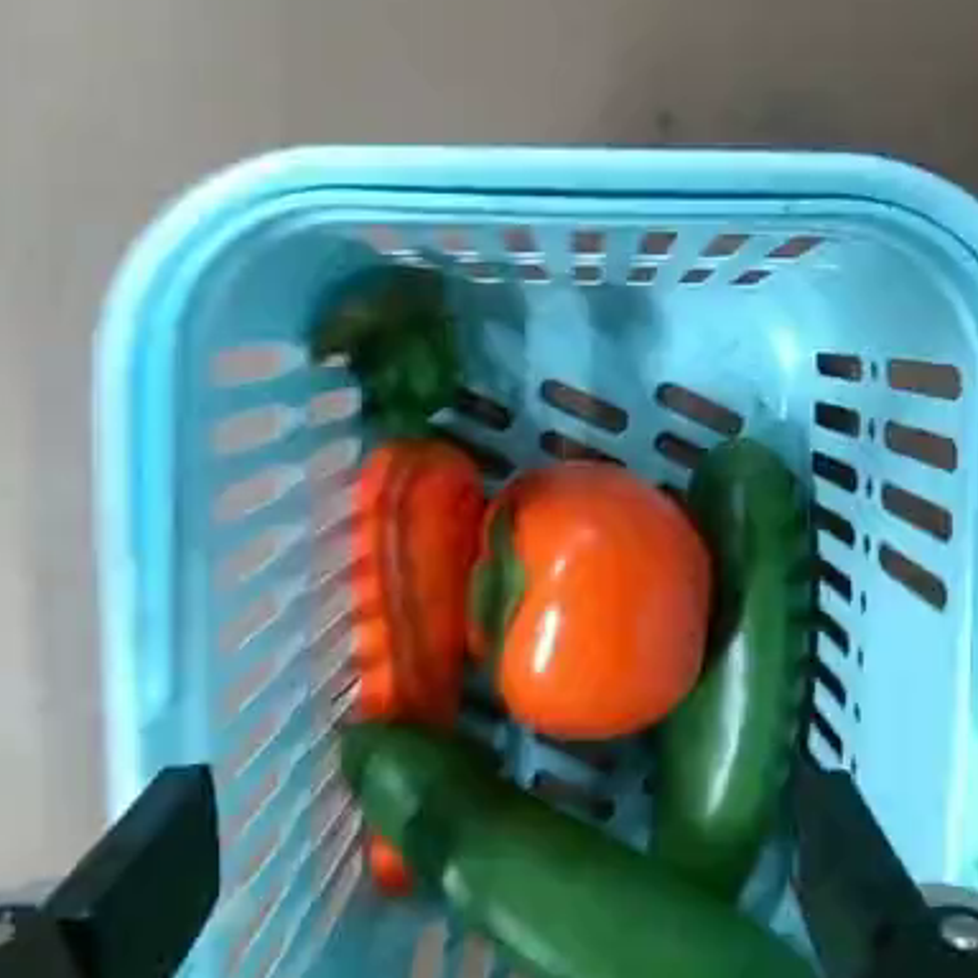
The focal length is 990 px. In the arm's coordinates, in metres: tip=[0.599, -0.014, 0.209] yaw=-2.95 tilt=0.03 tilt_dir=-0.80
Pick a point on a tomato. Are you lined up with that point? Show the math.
Tomato: pixel (592, 581)
Where the gripper would land: (548, 583)
Error right in the image ≈ 0.012 m
Error up in the image ≈ 0.001 m
Image right, in the arm's axes = (cos(yaw), sin(yaw)) = (cos(-2.95), sin(-2.95)) = (-0.982, -0.190)
Image up, in the arm's axes = (-sin(yaw), cos(yaw)) = (0.190, -0.982)
Move = error right · image right + error up · image up = 0.012 · (-0.982, -0.190) + 0.001 · (0.190, -0.982) = (-0.012, -0.003) m
Target = tip + move = (0.599, -0.014) + (-0.012, -0.003) = (0.587, -0.017) m
Length of the move = √((-0.012)² + (-0.003)²) = 0.012 m
Lined up (within 0.02 m)? 0.012 < 0.02, so yes
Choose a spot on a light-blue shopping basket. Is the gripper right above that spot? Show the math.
Light-blue shopping basket: pixel (839, 311)
Where the gripper would land: (548, 583)
Error right in the image ≈ 0.086 m
Error up in the image ≈ 0.077 m
Image right, in the arm's axes = (cos(yaw), sin(yaw)) = (cos(-2.95), sin(-2.95)) = (-0.982, -0.190)
Image up, in the arm's axes = (-sin(yaw), cos(yaw)) = (0.190, -0.982)
Move = error right · image right + error up · image up = 0.086 · (-0.982, -0.190) + 0.077 · (0.190, -0.982) = (-0.070, -0.092) m
Target = tip + move = (0.599, -0.014) + (-0.070, -0.092) = (0.529, -0.106) m
Length of the move = √((-0.070)² + (-0.092)²) = 0.116 m
Lined up (within 0.02 m)? 0.116 ≥ 0.02, so no
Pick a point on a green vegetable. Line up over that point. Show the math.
Green vegetable: pixel (620, 935)
Where the gripper would land: (548, 583)
Error right in the image ≈ 0.020 m
Error up in the image ≈ -0.104 m
Image right, in the arm's axes = (cos(yaw), sin(yaw)) = (cos(-2.95), sin(-2.95)) = (-0.982, -0.190)
Image up, in the arm's axes = (-sin(yaw), cos(yaw)) = (0.190, -0.982)
Move = error right · image right + error up · image up = 0.020 · (-0.982, -0.190) + (-0.104) · (0.190, -0.982) = (-0.039, 0.098) m
Target = tip + move = (0.599, -0.014) + (-0.039, 0.098) = (0.560, 0.084) m
Length of the move = √((-0.039)² + 0.098²) = 0.105 m
Lined up already (within 0.02 m)? 0.105 ≥ 0.02, so no
